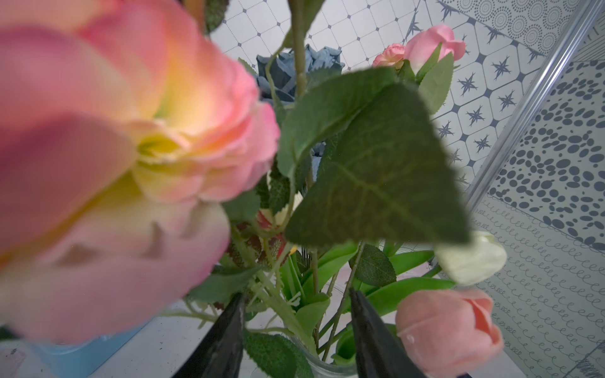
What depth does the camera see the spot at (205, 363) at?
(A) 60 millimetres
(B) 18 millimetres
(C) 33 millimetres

A

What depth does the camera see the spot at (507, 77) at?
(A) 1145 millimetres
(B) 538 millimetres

B

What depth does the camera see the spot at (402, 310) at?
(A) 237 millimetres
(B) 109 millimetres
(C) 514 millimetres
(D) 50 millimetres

B

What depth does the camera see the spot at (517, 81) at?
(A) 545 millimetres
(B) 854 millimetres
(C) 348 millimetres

A

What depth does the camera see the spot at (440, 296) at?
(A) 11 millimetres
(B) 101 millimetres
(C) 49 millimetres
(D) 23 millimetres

B

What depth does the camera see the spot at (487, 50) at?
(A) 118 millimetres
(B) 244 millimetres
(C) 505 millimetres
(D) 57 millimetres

C

